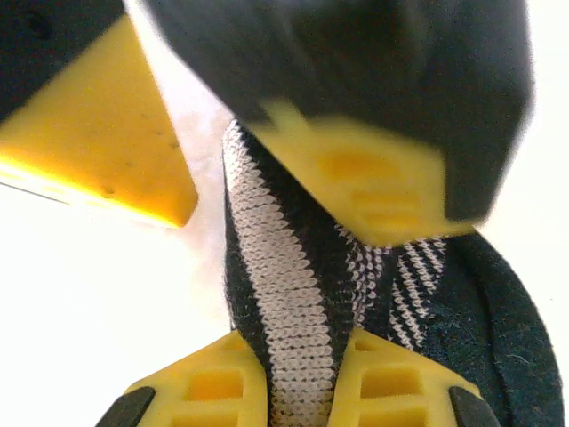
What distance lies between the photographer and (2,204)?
0.15m

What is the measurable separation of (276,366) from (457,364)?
6.2 centimetres

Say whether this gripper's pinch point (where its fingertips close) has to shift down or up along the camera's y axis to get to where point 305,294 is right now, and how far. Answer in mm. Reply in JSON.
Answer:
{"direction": "up", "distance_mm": 19}

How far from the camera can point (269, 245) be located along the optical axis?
7.6 centimetres

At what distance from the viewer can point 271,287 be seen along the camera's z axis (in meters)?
0.07

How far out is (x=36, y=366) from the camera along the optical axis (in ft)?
0.41

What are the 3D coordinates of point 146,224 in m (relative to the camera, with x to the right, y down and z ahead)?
(-0.055, 0.003, 0.139)

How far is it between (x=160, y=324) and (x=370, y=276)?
78 millimetres

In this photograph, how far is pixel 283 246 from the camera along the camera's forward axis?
0.08m

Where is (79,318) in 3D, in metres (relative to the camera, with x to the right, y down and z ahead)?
(-0.077, 0.038, 0.130)

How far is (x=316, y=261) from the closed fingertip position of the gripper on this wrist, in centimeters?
3.2

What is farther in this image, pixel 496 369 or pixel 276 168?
pixel 496 369

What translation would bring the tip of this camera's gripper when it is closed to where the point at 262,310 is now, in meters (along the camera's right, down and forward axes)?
(-0.005, -0.016, -0.021)

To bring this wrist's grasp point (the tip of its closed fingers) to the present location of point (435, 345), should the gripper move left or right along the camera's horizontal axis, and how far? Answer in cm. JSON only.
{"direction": "right", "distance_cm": 4.4}

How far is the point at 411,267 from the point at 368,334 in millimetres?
34

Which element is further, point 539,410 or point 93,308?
point 93,308

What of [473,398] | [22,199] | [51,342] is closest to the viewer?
[473,398]

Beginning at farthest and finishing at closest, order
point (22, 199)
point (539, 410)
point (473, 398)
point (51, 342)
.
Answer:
1. point (22, 199)
2. point (51, 342)
3. point (539, 410)
4. point (473, 398)

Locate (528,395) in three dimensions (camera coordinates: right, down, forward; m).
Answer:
(0.071, 0.052, 0.101)

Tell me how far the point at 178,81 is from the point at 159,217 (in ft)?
0.26

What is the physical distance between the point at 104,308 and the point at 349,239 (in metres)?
0.10

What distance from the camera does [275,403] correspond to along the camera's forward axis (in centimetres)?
7.0

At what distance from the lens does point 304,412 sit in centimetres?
6.9

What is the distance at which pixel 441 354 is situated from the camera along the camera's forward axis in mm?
103

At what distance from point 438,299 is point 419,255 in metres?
0.01

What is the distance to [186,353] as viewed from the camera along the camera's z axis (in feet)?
0.40
